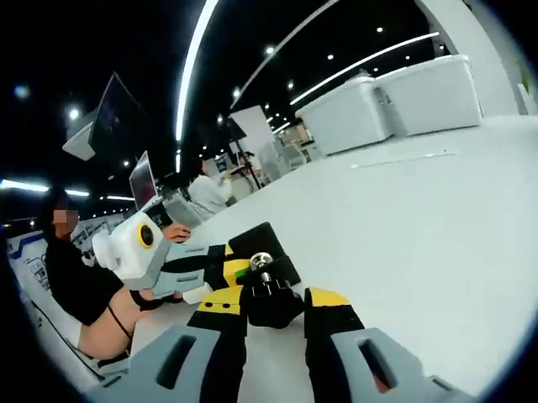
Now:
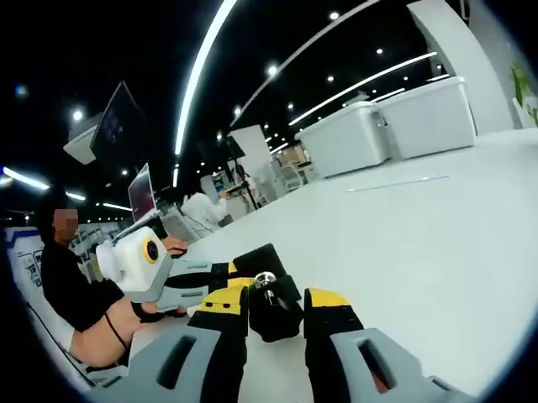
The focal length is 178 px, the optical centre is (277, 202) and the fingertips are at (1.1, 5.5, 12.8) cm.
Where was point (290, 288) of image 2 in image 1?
[288, 270]
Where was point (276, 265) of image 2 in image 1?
[273, 244]
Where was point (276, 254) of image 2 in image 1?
[273, 233]
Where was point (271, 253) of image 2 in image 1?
[267, 231]
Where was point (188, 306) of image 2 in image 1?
[184, 290]
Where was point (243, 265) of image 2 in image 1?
[239, 246]
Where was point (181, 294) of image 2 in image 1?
[176, 279]
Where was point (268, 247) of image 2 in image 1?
[265, 226]
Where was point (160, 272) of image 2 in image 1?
[155, 257]
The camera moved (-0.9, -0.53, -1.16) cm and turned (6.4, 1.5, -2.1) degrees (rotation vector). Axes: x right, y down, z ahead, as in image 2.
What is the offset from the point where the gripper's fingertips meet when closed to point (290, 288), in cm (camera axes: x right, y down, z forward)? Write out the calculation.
Same point in image 1: (288, 270)
Lens distortion: too large to triangulate
Depth: about 13.8 cm
Right of the camera: about 1.1 cm
Down from the camera: about 7.3 cm
From the fingertips = (right, down, depth) - fingertips = (1.1, 7.3, 13.8) - (1.1, 5.5, 12.8) = (0.0, 1.8, 1.0) cm
Would the fingertips close on that exact spot? maybe
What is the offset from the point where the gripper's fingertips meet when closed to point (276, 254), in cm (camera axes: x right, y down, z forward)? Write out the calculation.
Same point in image 1: (273, 233)
Lens distortion: small
Corrected for the turn = (273, 233) rotated by (-6.4, -1.5, 2.1) degrees = (267, 254)
Shift in x = 267 - 276 = -9 px, too small to triangulate
Depth: about 19.4 cm
Right of the camera = (x - centre x) * depth / focal length = (276 - 277) * 19.4 / 178 = -0.1 cm
Down from the camera = (y - centre y) * depth / focal length = (254 - 202) * 19.4 / 178 = 5.7 cm
From the fingertips = (right, down, depth) - fingertips = (-0.1, 5.7, 19.4) - (1.1, 5.5, 12.8) = (-1.2, 0.2, 6.6) cm
Would the fingertips close on that exact spot? no
